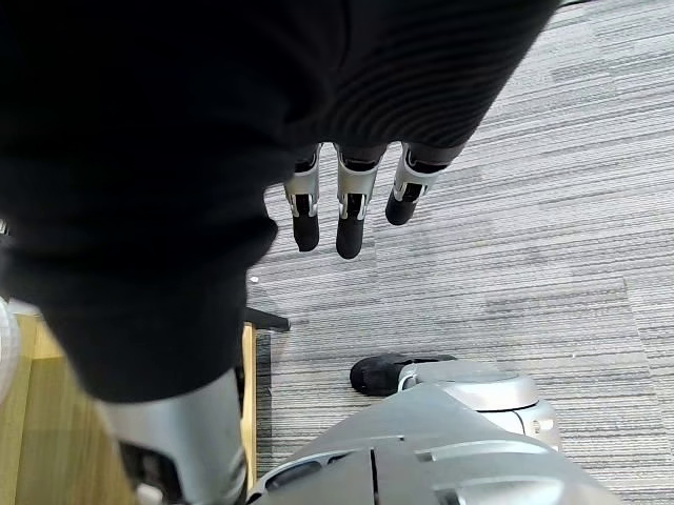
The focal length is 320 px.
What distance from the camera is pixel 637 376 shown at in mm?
422

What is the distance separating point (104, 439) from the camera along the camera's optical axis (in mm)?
317

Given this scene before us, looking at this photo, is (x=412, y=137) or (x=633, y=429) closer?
(x=412, y=137)

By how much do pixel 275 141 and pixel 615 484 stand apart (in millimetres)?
609

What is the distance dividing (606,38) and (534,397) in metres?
0.66

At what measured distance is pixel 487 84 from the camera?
66 mm

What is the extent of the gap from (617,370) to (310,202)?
52.9cm

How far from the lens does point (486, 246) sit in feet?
1.68

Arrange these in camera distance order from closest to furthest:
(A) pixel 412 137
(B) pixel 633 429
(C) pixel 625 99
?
1. (A) pixel 412 137
2. (B) pixel 633 429
3. (C) pixel 625 99

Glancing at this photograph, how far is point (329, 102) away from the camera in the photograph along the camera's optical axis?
64 millimetres

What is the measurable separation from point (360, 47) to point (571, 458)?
22.72 inches

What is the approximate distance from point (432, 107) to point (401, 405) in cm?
15.4

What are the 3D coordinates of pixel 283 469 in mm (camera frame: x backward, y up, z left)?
(-101, -66, 14)

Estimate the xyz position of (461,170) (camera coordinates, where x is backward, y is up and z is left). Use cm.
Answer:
(-55.3, 16.5, -23.6)

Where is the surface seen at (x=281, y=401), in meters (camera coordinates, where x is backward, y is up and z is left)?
(-0.552, -0.239, 0.080)

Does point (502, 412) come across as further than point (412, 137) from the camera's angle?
Yes

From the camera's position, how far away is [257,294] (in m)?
0.61

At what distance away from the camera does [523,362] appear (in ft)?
1.52

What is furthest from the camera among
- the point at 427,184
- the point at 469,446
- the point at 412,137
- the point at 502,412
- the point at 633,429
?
the point at 633,429

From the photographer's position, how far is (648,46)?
1.670 ft

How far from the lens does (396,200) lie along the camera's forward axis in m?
0.17

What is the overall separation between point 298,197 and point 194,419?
101mm

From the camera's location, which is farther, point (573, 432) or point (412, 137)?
point (573, 432)
